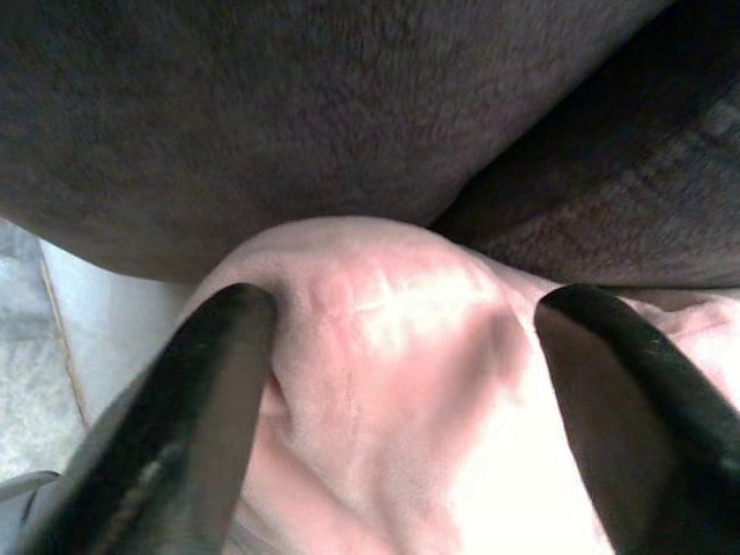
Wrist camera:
<question>Judging by depth only, is the spot at 326,158 nearer to the viewer than the spot at 581,43? (yes/no)</question>
<answer>no</answer>
<question>Quick one: the spot at 579,194 or the spot at 672,378, which is farther out from the camera?</question>
<answer>the spot at 579,194</answer>
<question>If you stretched a string from the spot at 672,378 straight to the spot at 326,158, how long would it be?</question>
<answer>approximately 9.8 cm</answer>
<question>Estimate the real-world distance between the spot at 579,194 and the spot at 581,43.</question>
<answer>approximately 4.9 cm</answer>
<question>How far off is the spot at 453,278 from whoever took this picture?</question>
<answer>approximately 11.0 cm</answer>
